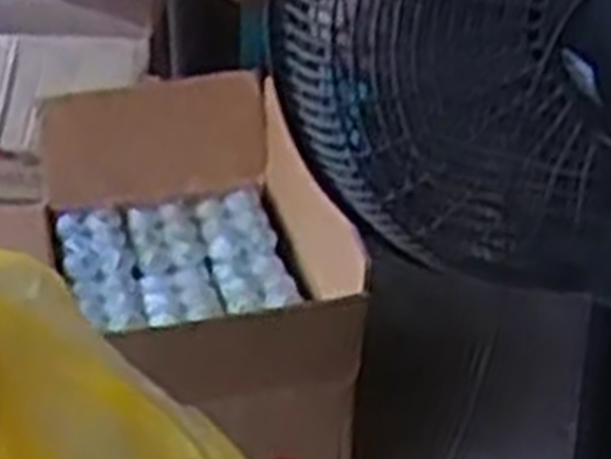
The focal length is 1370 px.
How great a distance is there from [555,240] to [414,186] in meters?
0.11

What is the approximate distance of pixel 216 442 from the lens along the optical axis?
55.4cm

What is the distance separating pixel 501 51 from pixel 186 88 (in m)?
0.69

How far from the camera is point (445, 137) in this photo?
901mm

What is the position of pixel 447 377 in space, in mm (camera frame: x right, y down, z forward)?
(158, 165, 1531)

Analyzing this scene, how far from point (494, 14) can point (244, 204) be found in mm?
746

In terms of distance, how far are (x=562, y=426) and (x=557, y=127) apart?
2.266 feet

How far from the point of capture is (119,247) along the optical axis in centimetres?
152.8

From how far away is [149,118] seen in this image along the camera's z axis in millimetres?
1508

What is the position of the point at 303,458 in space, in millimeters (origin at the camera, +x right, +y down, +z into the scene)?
(-2, 228, 1363)

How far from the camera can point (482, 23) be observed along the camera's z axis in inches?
34.20

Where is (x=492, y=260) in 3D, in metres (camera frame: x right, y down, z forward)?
(0.128, 0.021, 0.946)

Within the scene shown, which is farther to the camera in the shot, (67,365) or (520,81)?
(520,81)

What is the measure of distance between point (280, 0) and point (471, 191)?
0.18m

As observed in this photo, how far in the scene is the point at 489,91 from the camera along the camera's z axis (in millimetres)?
882

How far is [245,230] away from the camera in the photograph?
1.55 m

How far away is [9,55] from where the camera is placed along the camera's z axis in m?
1.84

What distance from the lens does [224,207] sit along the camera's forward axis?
1581 millimetres

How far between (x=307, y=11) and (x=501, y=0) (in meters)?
0.12
